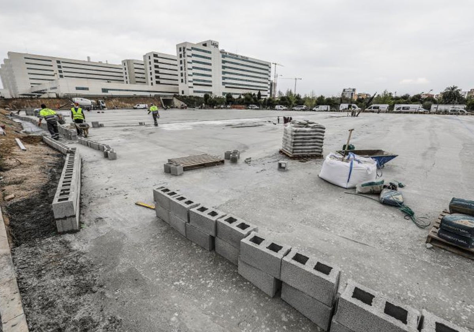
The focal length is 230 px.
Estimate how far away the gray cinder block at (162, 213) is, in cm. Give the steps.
Edges: (156, 204), (169, 222)
Real size ≈ 42.7 cm
Size in the image = sqrt((169 - 156)^2 + (222 - 204)^2) = 22 px
Distance from the camera = focal length * real size / size in the image = 230 * 42.7 / 22 = 446.4 cm
